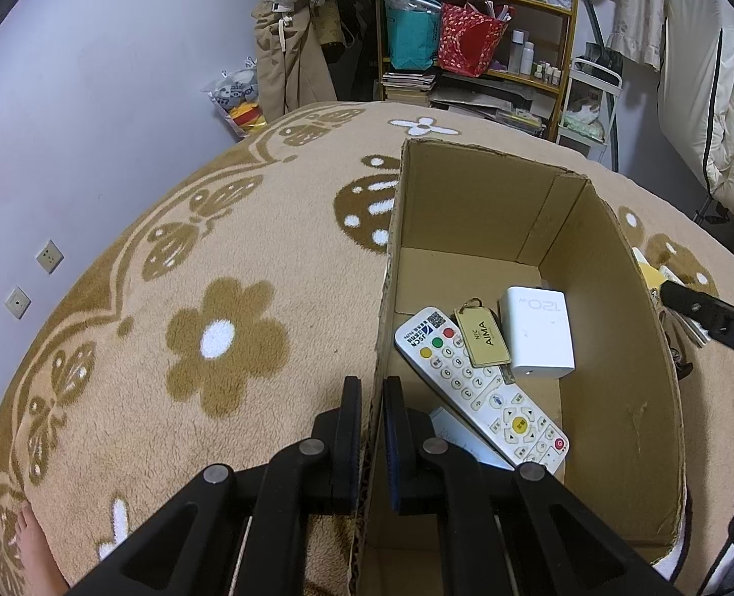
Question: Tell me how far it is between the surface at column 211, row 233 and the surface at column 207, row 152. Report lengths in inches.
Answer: 41.5

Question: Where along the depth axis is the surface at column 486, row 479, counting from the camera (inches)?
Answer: 2.7

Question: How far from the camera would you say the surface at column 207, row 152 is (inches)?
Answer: 42.3

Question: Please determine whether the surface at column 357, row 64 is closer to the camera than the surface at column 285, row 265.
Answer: no

